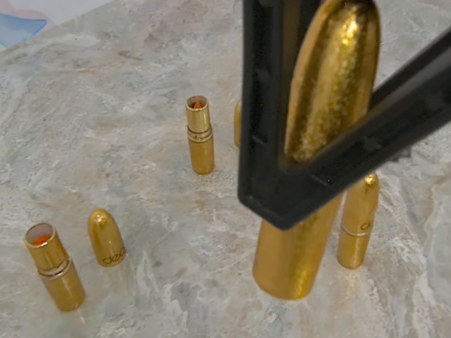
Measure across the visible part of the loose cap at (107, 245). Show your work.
Real size ≈ 3.9 cm
Edge pixels: (96, 210), (114, 265)
Size in the image = √((114 − 96)² + (265 − 210)²) = 58 px
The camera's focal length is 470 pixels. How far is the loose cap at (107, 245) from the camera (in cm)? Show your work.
Distance from the camera = focal length × real size / size in the image = 470 × 3.9 / 58 = 31.6 cm
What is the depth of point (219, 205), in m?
0.35
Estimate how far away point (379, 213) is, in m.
0.34
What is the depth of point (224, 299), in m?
0.30
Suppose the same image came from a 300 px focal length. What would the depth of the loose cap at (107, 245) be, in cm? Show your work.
Distance from the camera = focal length × real size / size in the image = 300 × 3.9 / 58 = 20.2 cm
